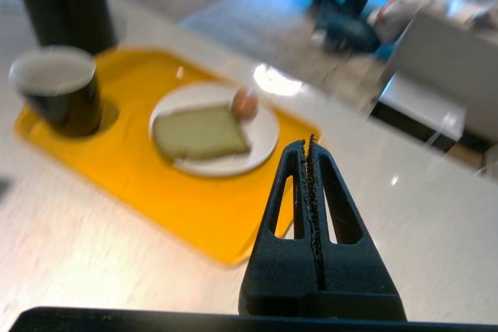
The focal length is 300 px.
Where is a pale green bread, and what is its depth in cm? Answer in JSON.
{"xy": [196, 134], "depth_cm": 45.0}
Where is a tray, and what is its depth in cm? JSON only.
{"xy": [208, 209], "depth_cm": 41.2}
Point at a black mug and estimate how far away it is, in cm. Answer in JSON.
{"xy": [52, 77], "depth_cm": 41.2}
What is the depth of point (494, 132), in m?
1.881
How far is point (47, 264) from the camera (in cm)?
32.8
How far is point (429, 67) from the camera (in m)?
1.777
